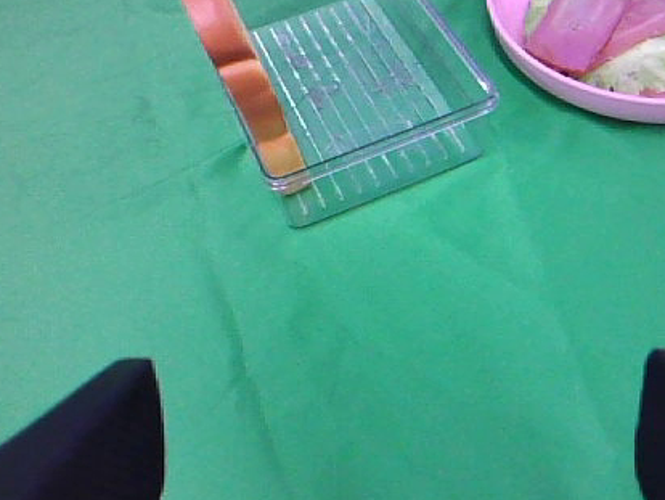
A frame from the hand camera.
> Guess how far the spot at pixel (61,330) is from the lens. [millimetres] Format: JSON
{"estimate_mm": 425}
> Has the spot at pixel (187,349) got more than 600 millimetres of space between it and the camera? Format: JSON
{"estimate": false}
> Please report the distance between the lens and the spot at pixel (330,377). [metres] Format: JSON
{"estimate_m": 0.388}
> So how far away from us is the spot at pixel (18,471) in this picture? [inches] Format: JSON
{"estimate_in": 3.5}
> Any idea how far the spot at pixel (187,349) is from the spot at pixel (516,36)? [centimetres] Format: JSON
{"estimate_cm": 27.5}
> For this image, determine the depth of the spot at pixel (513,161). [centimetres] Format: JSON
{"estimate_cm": 44.7}
